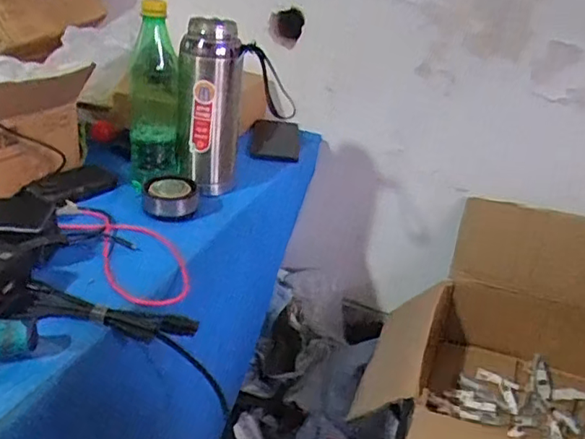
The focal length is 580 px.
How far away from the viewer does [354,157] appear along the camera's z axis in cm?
99.4

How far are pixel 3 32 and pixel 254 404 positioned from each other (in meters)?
0.773

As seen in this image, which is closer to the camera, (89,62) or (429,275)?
(89,62)

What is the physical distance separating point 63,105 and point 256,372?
57.9 centimetres

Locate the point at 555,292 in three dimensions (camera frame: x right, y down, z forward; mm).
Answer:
(427, 118, 932)

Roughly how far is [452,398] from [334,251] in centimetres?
33.8

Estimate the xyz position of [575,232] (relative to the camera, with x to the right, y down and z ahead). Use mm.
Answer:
(446, 21, 903)

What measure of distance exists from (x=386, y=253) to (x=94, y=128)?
570 mm

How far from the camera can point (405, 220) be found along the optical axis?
3.458ft

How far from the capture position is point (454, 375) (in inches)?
41.07

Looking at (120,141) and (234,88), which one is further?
(120,141)

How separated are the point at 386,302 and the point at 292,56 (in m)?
0.511

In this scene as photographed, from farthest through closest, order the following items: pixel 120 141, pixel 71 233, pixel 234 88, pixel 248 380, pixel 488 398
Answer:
pixel 248 380 → pixel 488 398 → pixel 120 141 → pixel 234 88 → pixel 71 233

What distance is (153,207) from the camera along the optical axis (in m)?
0.686

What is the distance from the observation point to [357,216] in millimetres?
1072

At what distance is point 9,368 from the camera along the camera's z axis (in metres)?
0.463

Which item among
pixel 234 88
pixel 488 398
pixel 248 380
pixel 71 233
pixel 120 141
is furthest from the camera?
pixel 248 380

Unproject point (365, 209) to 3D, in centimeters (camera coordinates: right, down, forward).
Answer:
(13.6, -1.8, 106.5)

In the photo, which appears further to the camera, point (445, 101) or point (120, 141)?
point (445, 101)

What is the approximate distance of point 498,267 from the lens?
95.9cm

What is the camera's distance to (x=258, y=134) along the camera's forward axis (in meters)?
1.105

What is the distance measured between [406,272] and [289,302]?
0.245 m

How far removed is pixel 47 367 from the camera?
47.0cm
